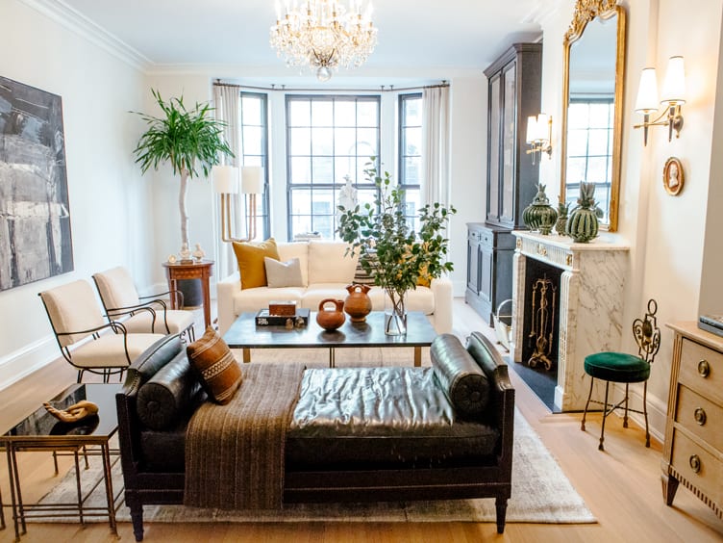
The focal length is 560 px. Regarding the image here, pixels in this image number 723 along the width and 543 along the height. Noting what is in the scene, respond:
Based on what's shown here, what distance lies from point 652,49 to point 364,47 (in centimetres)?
191

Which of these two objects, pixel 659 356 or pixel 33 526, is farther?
pixel 659 356

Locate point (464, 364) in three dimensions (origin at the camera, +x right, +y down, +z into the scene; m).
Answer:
(0.45, 0.40, 2.42)

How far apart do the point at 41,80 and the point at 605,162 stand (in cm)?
442

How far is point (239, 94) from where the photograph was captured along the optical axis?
24.0 ft

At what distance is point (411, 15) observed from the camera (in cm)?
500

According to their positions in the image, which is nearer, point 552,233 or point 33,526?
point 33,526

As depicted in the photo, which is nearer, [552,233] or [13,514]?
[13,514]

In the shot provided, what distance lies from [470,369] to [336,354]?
2.65 meters

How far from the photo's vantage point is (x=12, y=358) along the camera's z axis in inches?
164

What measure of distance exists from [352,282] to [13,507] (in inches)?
140

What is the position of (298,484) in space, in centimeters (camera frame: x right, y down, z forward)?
(-26, 87, 228)

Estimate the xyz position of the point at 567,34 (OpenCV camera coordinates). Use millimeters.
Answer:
(1538, -1768, 4168)

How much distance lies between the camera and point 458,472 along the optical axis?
231 cm

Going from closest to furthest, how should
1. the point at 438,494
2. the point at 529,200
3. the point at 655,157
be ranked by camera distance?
the point at 438,494
the point at 655,157
the point at 529,200

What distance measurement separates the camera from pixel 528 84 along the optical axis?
5551mm

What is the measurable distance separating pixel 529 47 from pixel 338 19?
7.93 ft

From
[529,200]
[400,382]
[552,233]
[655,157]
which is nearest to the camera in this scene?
[400,382]

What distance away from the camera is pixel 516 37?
18.6 feet

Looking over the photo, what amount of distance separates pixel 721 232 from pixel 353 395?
1.99 metres

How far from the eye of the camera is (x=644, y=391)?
10.2ft

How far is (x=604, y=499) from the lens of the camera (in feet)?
8.54

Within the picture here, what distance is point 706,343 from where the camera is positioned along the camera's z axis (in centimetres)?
223
